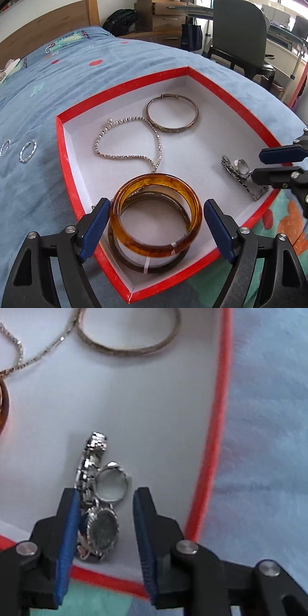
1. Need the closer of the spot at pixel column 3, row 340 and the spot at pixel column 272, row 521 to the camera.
spot at pixel column 272, row 521
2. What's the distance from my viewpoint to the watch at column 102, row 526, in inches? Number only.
5.1
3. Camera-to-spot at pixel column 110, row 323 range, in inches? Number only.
6.6
